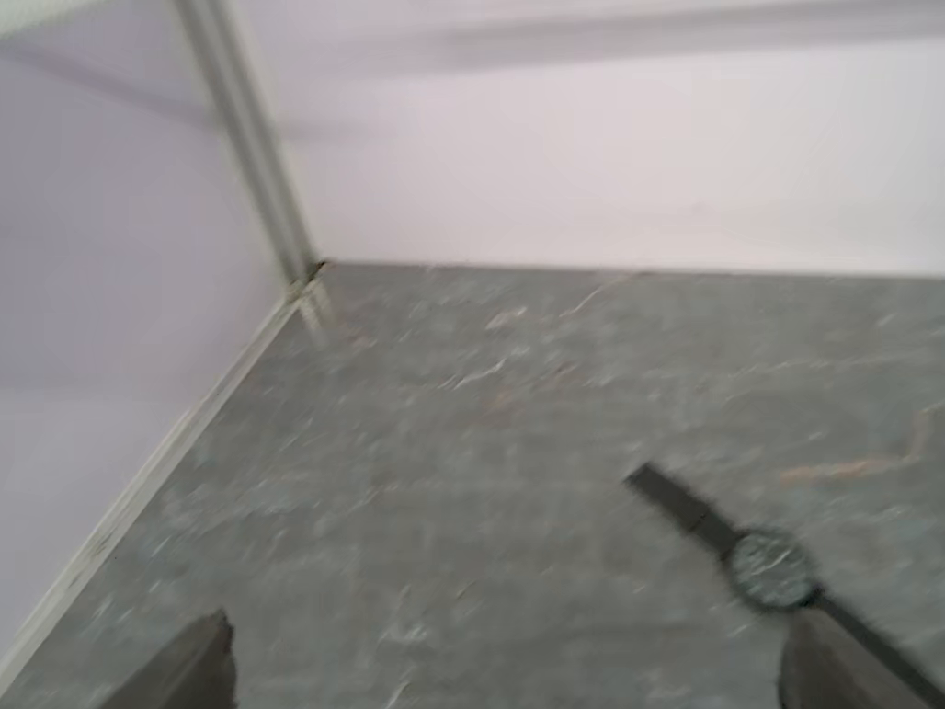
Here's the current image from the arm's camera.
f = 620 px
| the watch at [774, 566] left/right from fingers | 14.6 cm to the right |
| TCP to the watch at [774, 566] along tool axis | 16.7 cm |
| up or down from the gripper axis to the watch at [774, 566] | down |
